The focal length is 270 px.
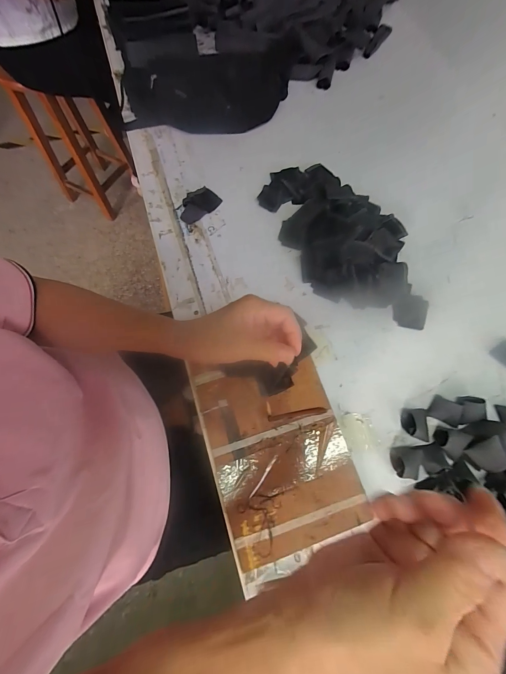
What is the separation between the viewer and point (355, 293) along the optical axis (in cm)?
45.0

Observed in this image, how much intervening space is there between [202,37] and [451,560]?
1077 millimetres

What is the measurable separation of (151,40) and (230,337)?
782mm

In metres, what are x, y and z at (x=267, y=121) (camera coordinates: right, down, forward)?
(0.034, -0.493, 0.574)

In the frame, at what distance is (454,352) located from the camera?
458 millimetres

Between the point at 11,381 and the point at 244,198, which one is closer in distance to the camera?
the point at 11,381

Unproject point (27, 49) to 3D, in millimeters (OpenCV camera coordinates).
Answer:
(-651, -835, 701)

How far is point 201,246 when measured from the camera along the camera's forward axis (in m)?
0.478

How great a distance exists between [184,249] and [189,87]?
36.4 cm

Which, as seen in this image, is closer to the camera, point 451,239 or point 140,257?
point 451,239

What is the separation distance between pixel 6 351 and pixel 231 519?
1.026 ft

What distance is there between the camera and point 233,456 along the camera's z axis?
0.384 metres

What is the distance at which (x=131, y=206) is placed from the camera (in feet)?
4.612

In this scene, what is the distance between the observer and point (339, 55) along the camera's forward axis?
2.166 ft

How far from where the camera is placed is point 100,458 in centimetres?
27.7

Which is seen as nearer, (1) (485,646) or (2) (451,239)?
(1) (485,646)

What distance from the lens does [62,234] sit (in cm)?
147.5

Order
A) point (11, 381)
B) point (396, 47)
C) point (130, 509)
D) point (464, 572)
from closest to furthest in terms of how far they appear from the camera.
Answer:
point (464, 572), point (11, 381), point (130, 509), point (396, 47)

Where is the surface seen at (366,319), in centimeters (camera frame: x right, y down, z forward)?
(18.9, -3.4, 45.8)

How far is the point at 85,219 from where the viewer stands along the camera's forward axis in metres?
1.408

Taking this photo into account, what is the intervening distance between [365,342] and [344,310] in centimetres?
6.2

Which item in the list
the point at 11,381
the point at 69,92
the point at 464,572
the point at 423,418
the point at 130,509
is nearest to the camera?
the point at 464,572

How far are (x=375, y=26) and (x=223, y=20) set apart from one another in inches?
16.46
